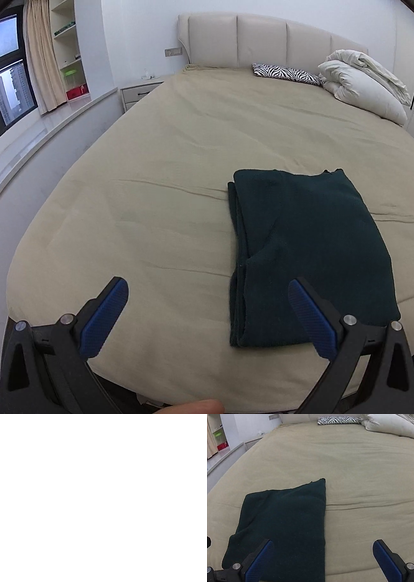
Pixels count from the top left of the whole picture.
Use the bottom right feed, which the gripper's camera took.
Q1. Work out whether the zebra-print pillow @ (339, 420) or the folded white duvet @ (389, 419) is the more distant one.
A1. zebra-print pillow

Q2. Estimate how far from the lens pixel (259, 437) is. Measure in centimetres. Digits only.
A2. 228.0

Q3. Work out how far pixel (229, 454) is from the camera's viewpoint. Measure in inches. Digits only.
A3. 79.3

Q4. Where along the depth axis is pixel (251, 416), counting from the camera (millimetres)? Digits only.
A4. 1939

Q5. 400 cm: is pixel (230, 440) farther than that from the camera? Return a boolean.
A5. False

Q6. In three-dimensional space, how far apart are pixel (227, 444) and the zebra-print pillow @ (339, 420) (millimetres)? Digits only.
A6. 2667

